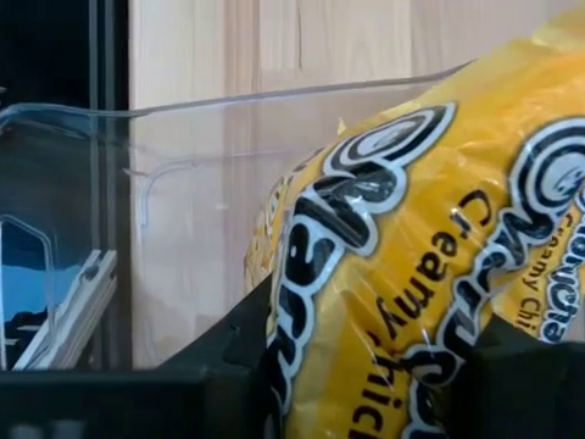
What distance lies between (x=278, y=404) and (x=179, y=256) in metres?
0.204

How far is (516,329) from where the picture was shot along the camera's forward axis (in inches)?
2.64

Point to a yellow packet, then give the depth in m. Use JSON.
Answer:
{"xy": [445, 245], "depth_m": 0.059}

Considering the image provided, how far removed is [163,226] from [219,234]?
4.0 cm

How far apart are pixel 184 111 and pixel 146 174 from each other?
0.160 ft

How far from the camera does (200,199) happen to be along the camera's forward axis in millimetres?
254

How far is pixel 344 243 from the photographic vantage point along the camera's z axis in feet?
0.198

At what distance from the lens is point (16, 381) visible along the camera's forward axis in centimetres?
3.6

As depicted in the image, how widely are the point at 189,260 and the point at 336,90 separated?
14.0 cm

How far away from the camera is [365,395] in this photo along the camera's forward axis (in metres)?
0.060

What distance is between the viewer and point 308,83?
239 mm

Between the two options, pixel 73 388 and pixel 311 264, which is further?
pixel 311 264

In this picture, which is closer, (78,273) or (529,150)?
(529,150)

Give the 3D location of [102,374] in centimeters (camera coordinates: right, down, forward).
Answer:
(-1.7, 1.4, 3.5)

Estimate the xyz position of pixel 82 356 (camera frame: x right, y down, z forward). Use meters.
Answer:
(-0.124, 0.081, 0.234)

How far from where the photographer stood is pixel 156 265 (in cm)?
26.1

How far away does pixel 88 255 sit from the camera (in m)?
0.259

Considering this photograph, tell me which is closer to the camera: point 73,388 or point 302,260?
point 73,388
